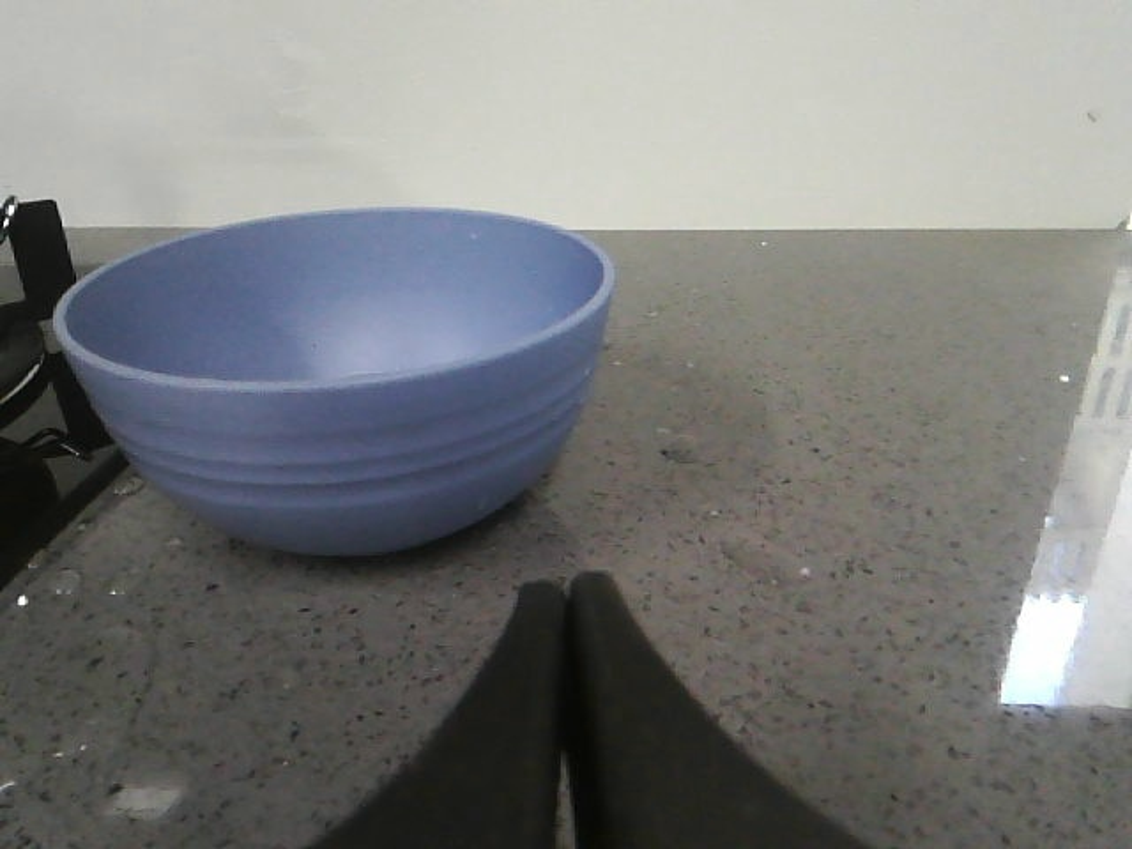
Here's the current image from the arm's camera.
Prompt: What width must the gripper clear to close on the periwinkle bowl at (411, 349) in cm?
Response: 11.8

Prompt: Looking at this photo, what's the depth of the periwinkle bowl at (411, 349) in cm?
Response: 32.0

